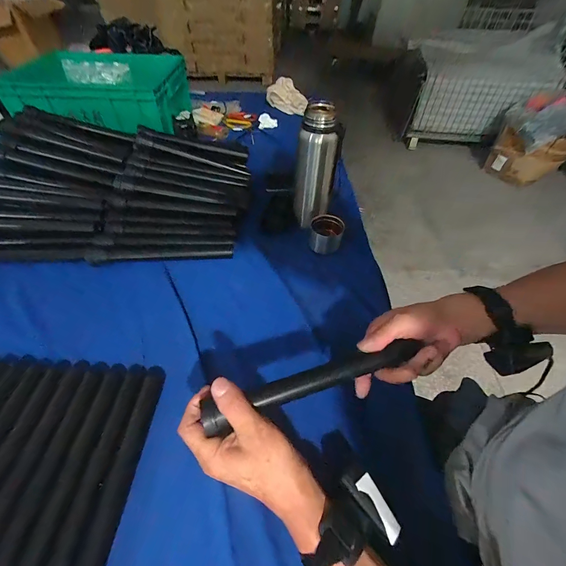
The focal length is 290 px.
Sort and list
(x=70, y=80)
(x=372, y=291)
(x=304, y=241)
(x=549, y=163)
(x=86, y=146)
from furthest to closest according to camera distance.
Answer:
(x=549, y=163) → (x=70, y=80) → (x=86, y=146) → (x=304, y=241) → (x=372, y=291)

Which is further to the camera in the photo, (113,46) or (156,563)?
(113,46)

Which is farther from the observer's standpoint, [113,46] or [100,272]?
[113,46]

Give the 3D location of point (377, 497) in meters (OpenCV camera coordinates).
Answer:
(0.091, 0.207, 0.279)

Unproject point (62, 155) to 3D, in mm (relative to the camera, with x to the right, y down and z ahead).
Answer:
(-458, -266, 600)

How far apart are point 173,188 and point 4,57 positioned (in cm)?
150.5

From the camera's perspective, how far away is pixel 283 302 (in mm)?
465

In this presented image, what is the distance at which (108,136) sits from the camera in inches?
25.91

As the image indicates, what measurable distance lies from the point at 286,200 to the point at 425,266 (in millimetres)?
1249

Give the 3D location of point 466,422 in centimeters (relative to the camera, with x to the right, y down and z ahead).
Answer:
(24.8, 18.8, 38.9)

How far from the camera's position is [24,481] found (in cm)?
30.7

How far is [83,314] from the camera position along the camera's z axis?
45.3cm

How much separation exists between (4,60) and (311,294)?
1860mm

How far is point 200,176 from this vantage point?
0.628 m

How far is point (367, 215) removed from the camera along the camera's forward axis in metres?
1.848

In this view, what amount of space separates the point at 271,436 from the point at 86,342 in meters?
0.332

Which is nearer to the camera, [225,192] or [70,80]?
[225,192]

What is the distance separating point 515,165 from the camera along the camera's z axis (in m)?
2.201

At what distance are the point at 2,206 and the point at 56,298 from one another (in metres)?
0.251

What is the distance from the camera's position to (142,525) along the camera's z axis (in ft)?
0.984

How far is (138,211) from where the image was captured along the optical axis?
567 mm

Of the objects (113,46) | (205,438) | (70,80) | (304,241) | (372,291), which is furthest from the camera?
(113,46)

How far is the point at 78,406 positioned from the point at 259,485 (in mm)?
248
